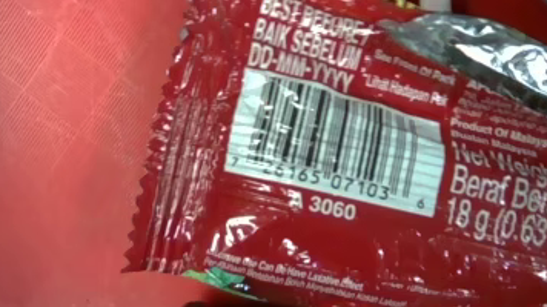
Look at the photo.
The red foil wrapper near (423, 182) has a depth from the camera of 80 mm.
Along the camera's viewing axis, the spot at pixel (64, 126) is 95 mm out.
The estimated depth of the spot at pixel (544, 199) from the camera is 82 mm.
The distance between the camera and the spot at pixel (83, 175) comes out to 97 mm.
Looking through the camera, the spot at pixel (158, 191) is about 82 mm away.
